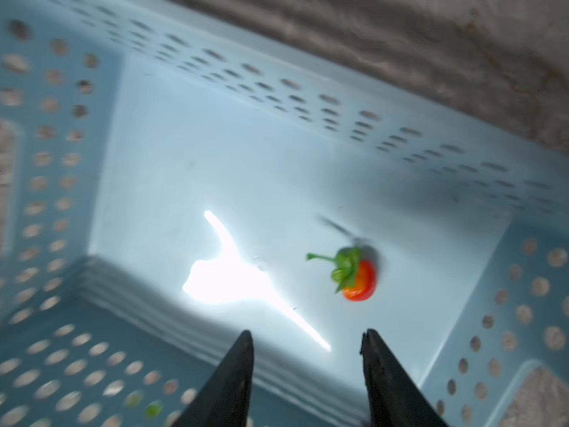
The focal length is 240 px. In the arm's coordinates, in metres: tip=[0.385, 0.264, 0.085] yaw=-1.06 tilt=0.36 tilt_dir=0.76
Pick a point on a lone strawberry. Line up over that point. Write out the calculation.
Lone strawberry: pixel (356, 281)
Going straight down, the gripper lands at: (322, 276)
Gap right in the picture ≈ 0.023 m
Gap up in the picture ≈ 0.003 m
Picture right, in the arm's axes = (cos(yaw), sin(yaw)) = (cos(-1.06), sin(-1.06)) = (0.489, -0.872)
Picture up, in the arm's axes = (-sin(yaw), cos(yaw)) = (0.872, 0.489)
Move = gap right × picture right + gap up × picture up = 0.023 × (0.489, -0.872) + 0.003 × (0.872, 0.489) = (0.014, -0.019) m
New position = tip + move = (0.385, 0.264) + (0.014, -0.019) = (0.399, 0.245) m
Length of the move = √(0.014² + (-0.019)²) = 0.024 m
Lined up already (within 0.02 m)? 0.024 ≥ 0.02, so no
